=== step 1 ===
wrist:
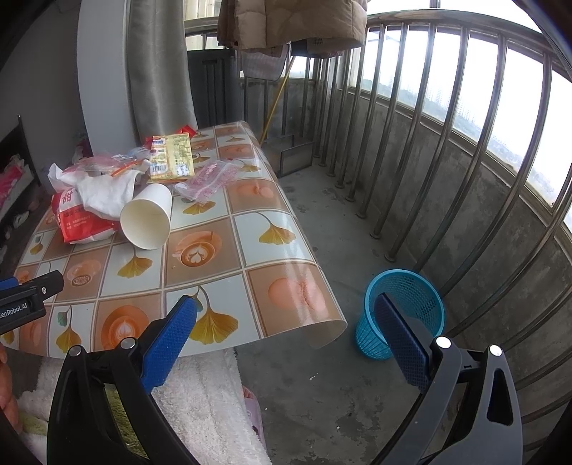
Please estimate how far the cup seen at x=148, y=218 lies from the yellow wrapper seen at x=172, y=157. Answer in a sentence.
The distance separating the cup seen at x=148, y=218 and the yellow wrapper seen at x=172, y=157 is roughly 173 mm.
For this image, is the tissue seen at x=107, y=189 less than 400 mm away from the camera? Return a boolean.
True
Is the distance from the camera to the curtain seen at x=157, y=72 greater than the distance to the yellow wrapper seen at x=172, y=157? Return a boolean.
True
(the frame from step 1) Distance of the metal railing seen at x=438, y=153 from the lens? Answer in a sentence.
The distance between the lens and the metal railing seen at x=438, y=153 is 549 mm.
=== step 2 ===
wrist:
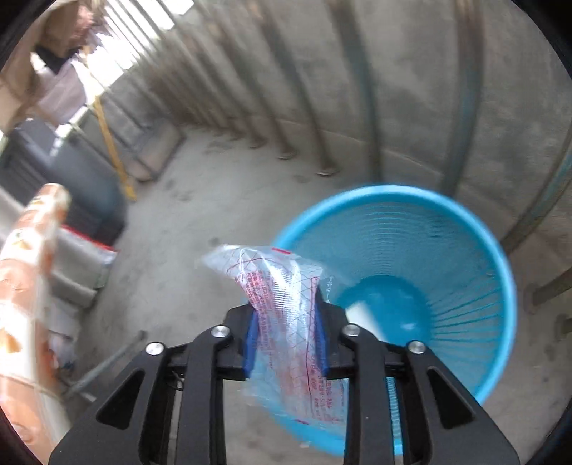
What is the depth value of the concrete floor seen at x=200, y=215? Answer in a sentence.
The z-distance from the camera to the concrete floor seen at x=200, y=215 is 649 mm.
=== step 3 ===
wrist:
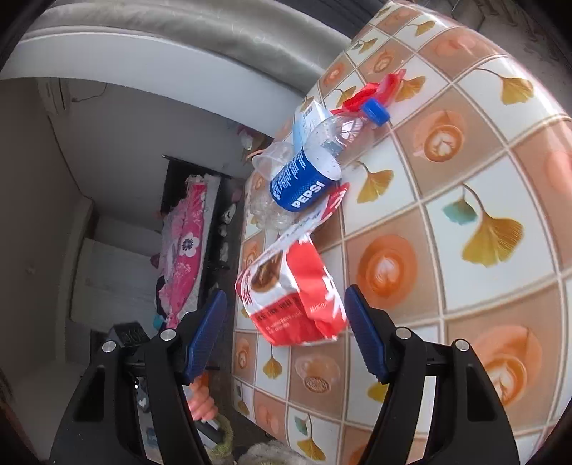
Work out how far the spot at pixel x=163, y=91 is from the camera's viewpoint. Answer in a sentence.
From the viewpoint of this photo, the spot at pixel x=163, y=91 is 719 mm away.
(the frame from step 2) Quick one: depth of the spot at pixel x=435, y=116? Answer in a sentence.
The depth of the spot at pixel x=435, y=116 is 283 mm.
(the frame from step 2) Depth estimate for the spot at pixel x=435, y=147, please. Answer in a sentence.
The camera is separated from the spot at pixel x=435, y=147 by 339 mm.
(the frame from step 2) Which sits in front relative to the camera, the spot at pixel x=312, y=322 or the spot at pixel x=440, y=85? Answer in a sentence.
Of the spot at pixel x=440, y=85 and the spot at pixel x=312, y=322, the one nearer the lens is the spot at pixel x=312, y=322.
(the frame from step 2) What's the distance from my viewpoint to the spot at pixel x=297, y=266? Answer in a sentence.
The estimated depth of the spot at pixel x=297, y=266 from the camera is 120 mm.
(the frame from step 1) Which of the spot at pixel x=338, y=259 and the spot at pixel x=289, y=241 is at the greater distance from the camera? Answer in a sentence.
Comparing how far the spot at pixel x=338, y=259 and the spot at pixel x=289, y=241 are from the camera, the farther is the spot at pixel x=338, y=259.
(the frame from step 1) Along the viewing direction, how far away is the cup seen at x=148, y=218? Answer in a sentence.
The cup seen at x=148, y=218 appears at a camera distance of 235 mm.
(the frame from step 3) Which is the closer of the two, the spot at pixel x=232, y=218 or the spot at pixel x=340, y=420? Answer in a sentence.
Looking at the spot at pixel x=232, y=218 and the spot at pixel x=340, y=420, the camera sits closer to the spot at pixel x=340, y=420.
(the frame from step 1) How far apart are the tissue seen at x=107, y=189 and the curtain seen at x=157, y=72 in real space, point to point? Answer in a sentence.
As the crow flies, the tissue seen at x=107, y=189 to the curtain seen at x=157, y=72 is 818 mm.
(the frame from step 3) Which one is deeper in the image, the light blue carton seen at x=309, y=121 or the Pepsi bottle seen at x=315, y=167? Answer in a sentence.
As for the Pepsi bottle seen at x=315, y=167 and the light blue carton seen at x=309, y=121, the farther away is the light blue carton.
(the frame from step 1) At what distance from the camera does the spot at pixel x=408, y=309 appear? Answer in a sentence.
The camera's distance to the spot at pixel x=408, y=309 comes out to 603 mm.
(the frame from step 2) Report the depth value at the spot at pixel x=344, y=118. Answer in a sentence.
The spot at pixel x=344, y=118 has a depth from the camera of 468 mm.
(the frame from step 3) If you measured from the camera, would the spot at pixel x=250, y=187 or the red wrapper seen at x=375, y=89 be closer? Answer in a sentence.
Of the red wrapper seen at x=375, y=89 and the spot at pixel x=250, y=187, the one nearer the lens is the red wrapper seen at x=375, y=89.
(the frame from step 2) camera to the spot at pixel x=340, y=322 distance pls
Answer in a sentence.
From where the picture was taken, the spot at pixel x=340, y=322 is about 82 mm away.
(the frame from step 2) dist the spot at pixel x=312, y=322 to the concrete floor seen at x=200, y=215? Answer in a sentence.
The segment joining the spot at pixel x=312, y=322 and the concrete floor seen at x=200, y=215 has a length of 627 mm.
